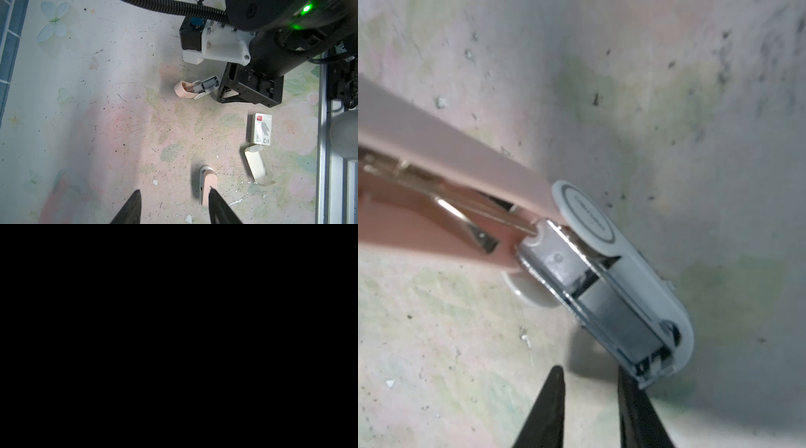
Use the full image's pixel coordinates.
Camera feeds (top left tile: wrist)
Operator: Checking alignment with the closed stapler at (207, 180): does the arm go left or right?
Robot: Right
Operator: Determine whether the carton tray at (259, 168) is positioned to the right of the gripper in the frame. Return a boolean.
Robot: True
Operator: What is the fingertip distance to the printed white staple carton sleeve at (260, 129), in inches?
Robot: 8.7 inches
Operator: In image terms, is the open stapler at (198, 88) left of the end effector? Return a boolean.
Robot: False
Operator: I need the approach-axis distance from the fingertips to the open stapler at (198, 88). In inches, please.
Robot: 7.0 inches
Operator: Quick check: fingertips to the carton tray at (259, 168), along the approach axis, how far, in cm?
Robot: 11.1 centimetres
